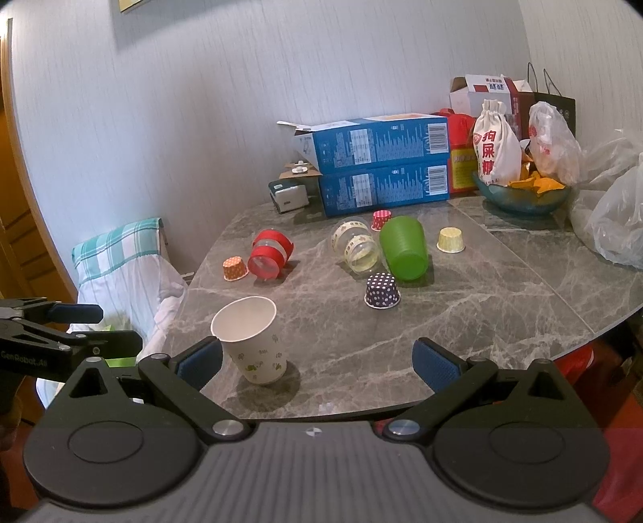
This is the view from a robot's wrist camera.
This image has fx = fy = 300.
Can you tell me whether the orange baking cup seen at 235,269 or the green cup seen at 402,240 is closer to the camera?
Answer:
The green cup.
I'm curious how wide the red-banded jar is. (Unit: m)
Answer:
~0.066 meters.
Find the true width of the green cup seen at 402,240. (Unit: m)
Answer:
~0.064 meters.
